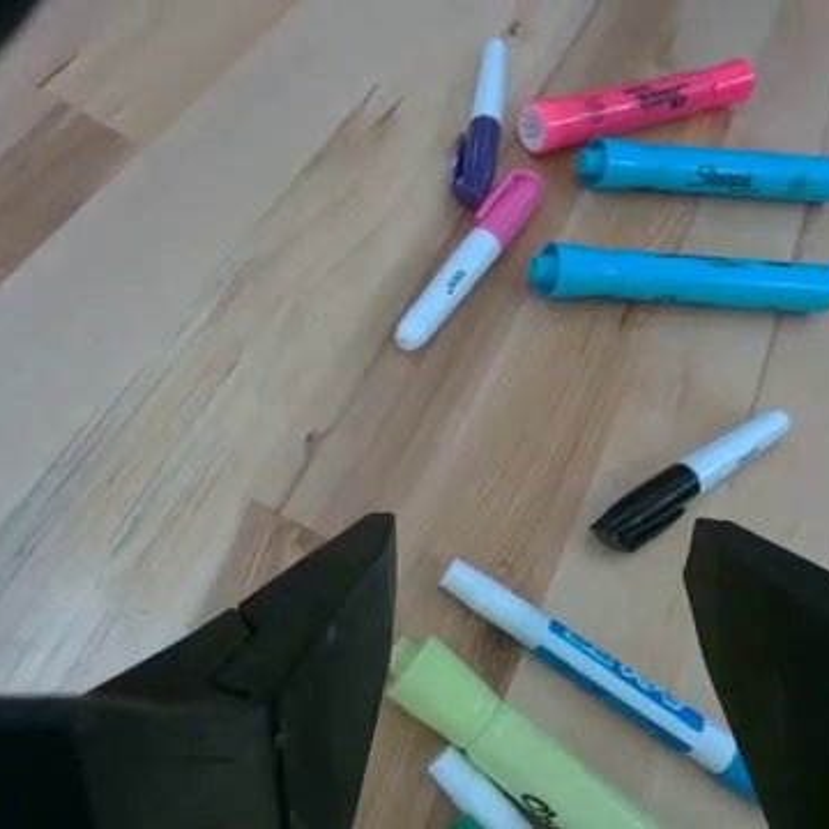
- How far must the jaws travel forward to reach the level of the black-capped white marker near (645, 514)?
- About 101 mm
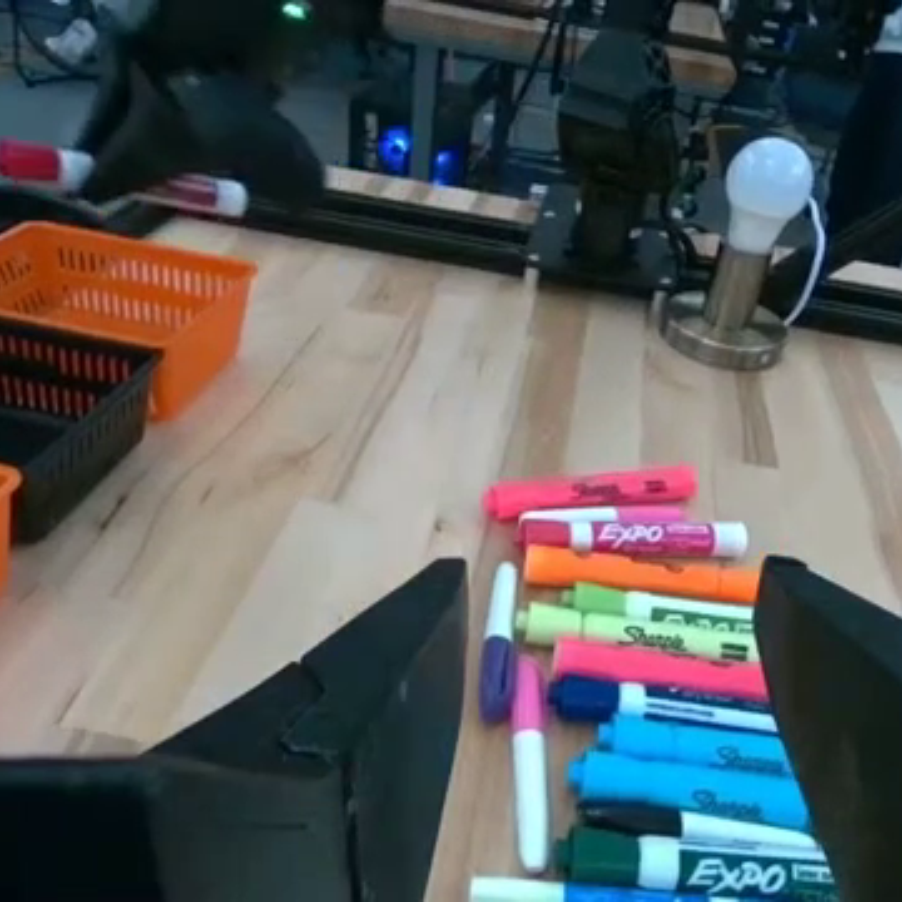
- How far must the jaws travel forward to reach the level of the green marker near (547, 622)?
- About 212 mm
